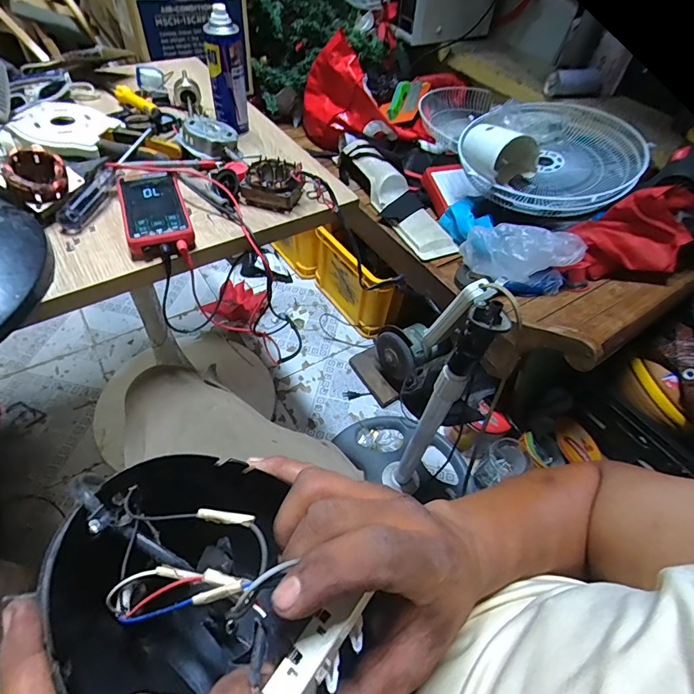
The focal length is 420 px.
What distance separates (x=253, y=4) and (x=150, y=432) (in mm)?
1245

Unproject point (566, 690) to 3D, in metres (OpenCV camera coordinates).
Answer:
(0.101, 0.158, 0.192)

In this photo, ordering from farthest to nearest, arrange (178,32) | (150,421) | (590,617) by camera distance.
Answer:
(178,32), (150,421), (590,617)

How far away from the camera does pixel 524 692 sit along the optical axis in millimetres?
202

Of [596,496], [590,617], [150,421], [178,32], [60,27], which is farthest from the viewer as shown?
[60,27]

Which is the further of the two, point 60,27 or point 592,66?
point 60,27

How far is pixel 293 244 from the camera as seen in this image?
152.5 centimetres

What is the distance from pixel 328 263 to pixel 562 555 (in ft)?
3.90

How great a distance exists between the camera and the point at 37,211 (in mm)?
498

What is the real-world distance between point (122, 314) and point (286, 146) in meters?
0.96

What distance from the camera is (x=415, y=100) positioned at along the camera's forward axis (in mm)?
1295

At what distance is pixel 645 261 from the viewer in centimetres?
91.4

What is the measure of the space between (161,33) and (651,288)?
126.9 cm

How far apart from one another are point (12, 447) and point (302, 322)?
0.87 m

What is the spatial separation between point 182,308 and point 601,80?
1.49m

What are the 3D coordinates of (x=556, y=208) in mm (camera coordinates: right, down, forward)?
(476, -315, 952)

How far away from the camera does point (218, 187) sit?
22.43 inches

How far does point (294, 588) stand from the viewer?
163 mm

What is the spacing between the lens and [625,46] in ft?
3.88

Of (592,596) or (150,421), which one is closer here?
(592,596)

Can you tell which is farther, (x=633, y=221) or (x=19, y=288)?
(x=633, y=221)

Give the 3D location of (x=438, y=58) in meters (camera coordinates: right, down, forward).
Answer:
(0.321, -1.015, 1.474)

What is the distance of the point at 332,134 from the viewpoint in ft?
4.24
